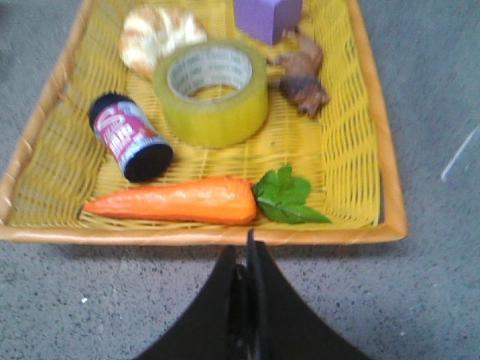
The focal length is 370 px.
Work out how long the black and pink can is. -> It comes to about 0.087 m.
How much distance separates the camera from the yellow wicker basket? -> Estimated at 0.311 m.
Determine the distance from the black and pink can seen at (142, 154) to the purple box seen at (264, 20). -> Estimated: 0.220 m.
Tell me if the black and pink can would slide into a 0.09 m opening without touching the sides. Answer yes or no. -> yes
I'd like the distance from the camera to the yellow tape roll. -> Roughly 0.331 m.
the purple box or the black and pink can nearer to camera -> Should be the black and pink can.
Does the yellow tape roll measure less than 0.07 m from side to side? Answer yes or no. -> no
